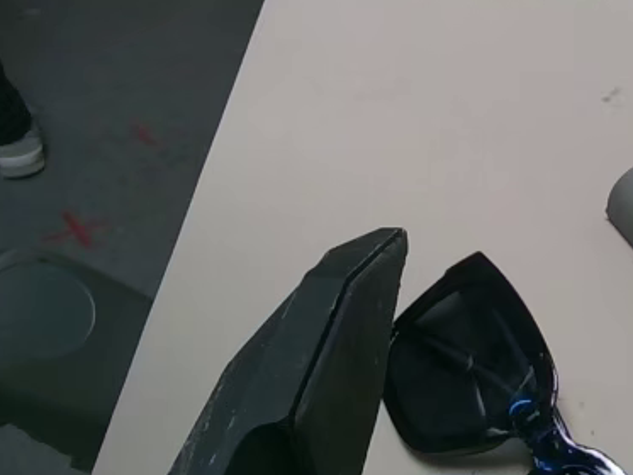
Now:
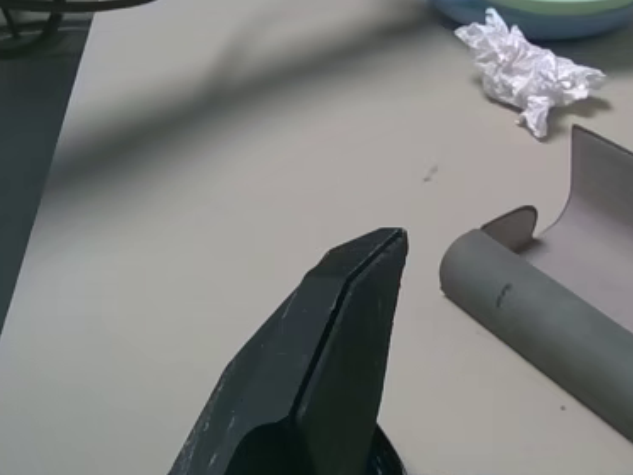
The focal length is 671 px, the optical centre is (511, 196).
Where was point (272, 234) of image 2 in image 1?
[452, 121]
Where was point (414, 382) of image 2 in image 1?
[567, 294]
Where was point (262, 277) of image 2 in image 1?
[438, 159]
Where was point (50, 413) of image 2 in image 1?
[243, 236]
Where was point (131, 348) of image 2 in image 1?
[316, 197]
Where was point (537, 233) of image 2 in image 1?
out of view
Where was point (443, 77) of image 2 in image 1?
out of view
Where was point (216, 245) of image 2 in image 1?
[400, 119]
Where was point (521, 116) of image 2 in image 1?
out of view
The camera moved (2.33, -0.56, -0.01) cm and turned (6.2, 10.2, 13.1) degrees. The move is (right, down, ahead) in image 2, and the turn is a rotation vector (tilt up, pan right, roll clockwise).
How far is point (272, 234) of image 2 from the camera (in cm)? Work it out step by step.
Same point in image 1: (452, 121)
Lens distortion: small
With the camera's turn undone = (452, 121) rotated by (-6.2, -10.2, -13.1) degrees = (322, 222)
Disparity in x = 322 - 272 = 50 px
Pixels from centre = 322 - 511 = -189 px
Depth = (focal length * move right - pixels from centre * move ahead) / disparity = (671 * 2.33 - (-189) * (-0.01)) / 50 = (1563.43 - 1.89) / 50 = 1561.54 / 50 = 31.2 cm
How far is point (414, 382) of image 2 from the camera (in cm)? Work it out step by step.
Same point in image 1: (567, 294)
Lens distortion: small
With the camera's turn undone = (567, 294) rotated by (-6.2, -10.2, -13.1) degrees = (478, 367)
Disparity in x = 478 - 414 = 64 px
Pixels from centre = 478 - 511 = -33 px
Depth = (focal length * move right - pixels from centre * move ahead) / disparity = (671 * 2.33 - (-33) * (-0.01)) / 64 = (1563.43 - 0.33) / 64 = 1563.1 / 64 = 24.4 cm
